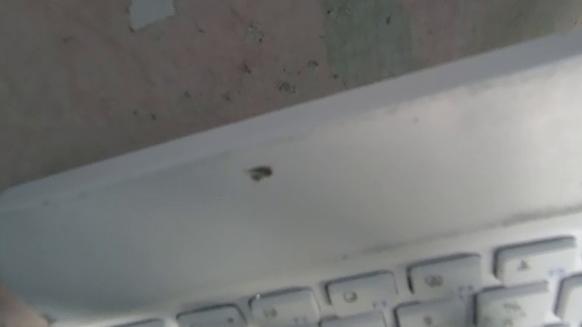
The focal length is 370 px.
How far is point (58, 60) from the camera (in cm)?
6.7
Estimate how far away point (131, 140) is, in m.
0.08
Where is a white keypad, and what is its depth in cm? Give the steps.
Location: (538, 261)
Opposite edges: (495, 270), (577, 254)
Apparent size = sqrt((577 - 495)^2 + (270 - 254)^2) = 84 px
True size: about 1.5 cm
Distance = focal length * true size / apparent size = 370 * 1.5 / 84 = 6.6 cm
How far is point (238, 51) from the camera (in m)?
0.09
